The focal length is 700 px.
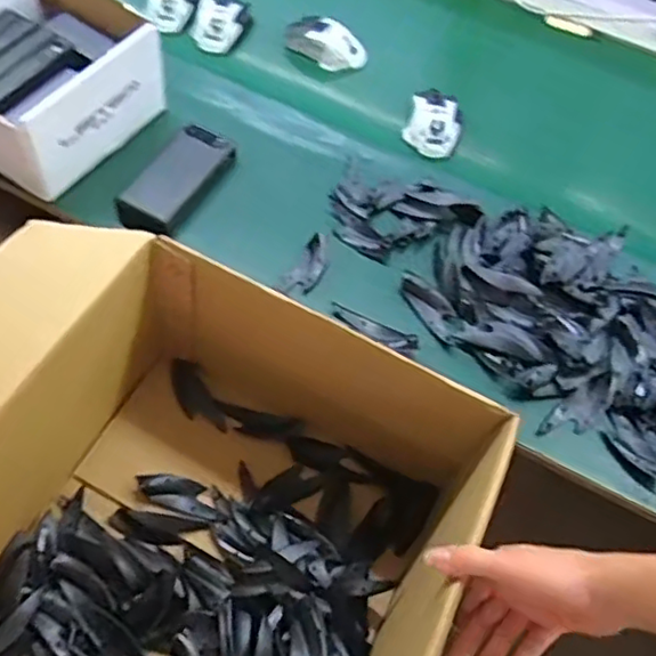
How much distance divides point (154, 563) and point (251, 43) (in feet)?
2.368

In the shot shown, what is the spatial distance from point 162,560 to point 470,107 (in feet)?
2.575

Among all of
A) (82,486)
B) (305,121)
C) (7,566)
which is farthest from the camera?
(305,121)

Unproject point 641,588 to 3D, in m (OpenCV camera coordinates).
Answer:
(0.209, 0.174, 0.477)

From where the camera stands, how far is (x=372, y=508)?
2.414 ft

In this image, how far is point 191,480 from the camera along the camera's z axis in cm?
71.4

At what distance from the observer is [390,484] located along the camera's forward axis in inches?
29.42

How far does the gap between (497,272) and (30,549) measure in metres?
0.560

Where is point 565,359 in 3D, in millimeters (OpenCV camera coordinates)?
(243, 34, 738)

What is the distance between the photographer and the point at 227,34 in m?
0.970

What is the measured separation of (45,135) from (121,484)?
0.378 m

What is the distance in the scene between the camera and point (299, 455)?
2.472 feet

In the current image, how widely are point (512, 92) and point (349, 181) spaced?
14.50 inches

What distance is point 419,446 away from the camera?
2.332ft

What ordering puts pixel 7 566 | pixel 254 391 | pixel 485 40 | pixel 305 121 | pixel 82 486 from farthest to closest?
pixel 485 40, pixel 305 121, pixel 254 391, pixel 82 486, pixel 7 566

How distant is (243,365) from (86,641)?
0.307 metres

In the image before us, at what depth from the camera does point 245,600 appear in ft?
2.179

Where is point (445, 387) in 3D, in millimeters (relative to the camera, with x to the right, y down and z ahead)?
(100, 52, 609)

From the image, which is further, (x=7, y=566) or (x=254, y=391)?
(x=254, y=391)

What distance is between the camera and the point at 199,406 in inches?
29.85

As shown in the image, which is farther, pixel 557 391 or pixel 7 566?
pixel 557 391

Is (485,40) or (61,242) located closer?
(61,242)

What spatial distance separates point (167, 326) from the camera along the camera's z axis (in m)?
0.752
